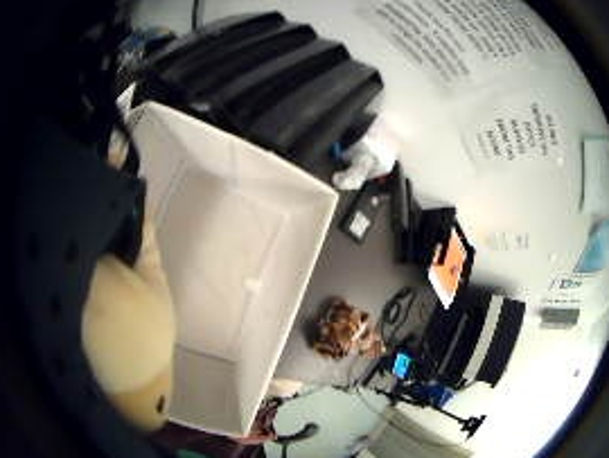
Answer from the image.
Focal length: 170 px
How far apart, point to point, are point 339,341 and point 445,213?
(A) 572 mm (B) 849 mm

(A) 572 mm

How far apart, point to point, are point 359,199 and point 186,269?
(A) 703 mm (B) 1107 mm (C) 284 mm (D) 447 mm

(D) 447 mm

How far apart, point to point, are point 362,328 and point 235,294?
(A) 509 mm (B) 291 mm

(B) 291 mm

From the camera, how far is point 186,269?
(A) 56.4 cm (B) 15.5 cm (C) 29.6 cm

(C) 29.6 cm

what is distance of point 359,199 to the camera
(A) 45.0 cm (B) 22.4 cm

(A) 45.0 cm

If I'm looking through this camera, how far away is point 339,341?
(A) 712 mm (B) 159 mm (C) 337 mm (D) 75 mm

(C) 337 mm

